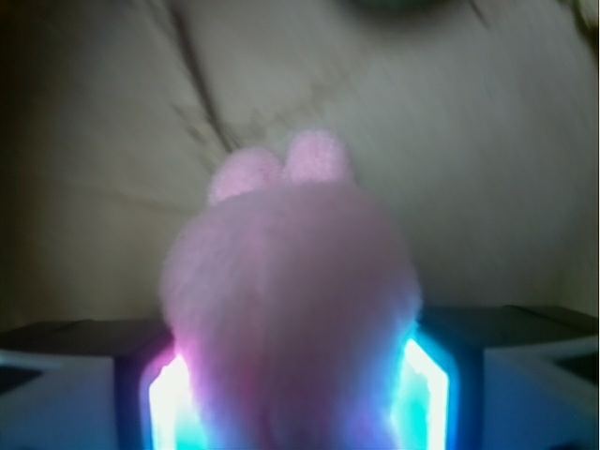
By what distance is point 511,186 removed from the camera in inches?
3.49

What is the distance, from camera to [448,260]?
0.303 ft

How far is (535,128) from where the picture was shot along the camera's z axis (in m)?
0.09

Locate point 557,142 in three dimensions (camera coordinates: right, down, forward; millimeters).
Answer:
(82, -26, 86)

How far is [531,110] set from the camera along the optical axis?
8.7cm

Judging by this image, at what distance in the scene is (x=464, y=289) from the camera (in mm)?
92

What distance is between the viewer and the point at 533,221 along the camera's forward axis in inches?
3.45

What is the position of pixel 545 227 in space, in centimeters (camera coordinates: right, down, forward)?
(7.8, 0.0, 8.7)

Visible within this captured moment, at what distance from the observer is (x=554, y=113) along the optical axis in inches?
3.39

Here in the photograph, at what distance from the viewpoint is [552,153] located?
86 millimetres

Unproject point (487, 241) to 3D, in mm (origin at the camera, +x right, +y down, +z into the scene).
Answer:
(61, 4, 90)

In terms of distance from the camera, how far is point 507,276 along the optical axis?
9.0 centimetres
